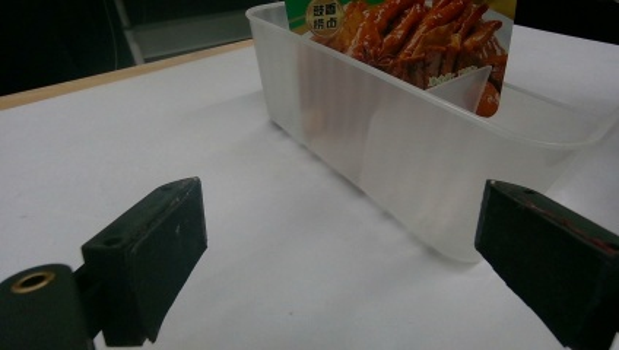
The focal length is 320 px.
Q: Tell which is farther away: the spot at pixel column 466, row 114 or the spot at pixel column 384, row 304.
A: The more distant is the spot at pixel column 384, row 304.
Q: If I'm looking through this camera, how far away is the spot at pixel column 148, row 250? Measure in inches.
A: That's 2.6 inches.
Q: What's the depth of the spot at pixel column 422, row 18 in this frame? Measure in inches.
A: About 9.0 inches.
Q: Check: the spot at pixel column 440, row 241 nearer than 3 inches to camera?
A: no
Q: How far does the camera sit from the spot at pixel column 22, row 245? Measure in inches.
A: Estimated at 7.6 inches.
